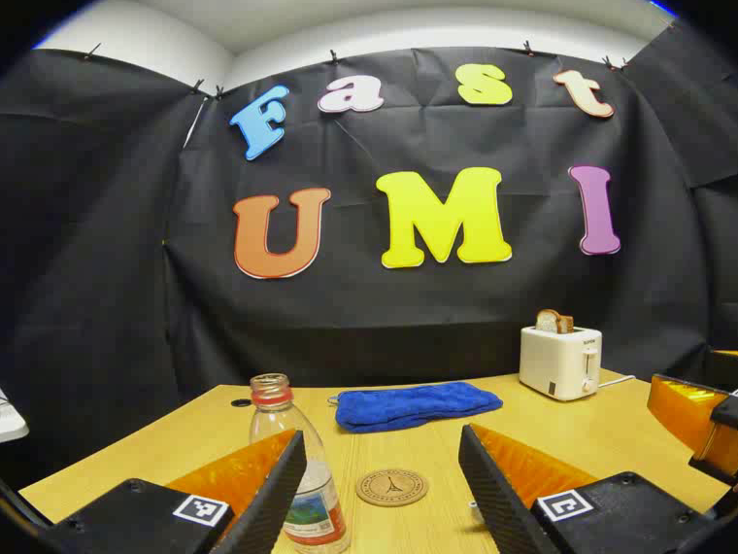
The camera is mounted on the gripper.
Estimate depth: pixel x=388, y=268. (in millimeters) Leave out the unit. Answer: 772
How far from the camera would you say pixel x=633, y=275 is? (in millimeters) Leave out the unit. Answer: 634
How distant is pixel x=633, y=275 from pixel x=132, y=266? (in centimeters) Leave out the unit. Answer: 138.7
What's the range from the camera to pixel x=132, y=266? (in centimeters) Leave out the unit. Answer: 65.5
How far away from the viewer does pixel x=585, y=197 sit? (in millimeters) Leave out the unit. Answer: 699
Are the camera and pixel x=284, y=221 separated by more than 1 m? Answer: No
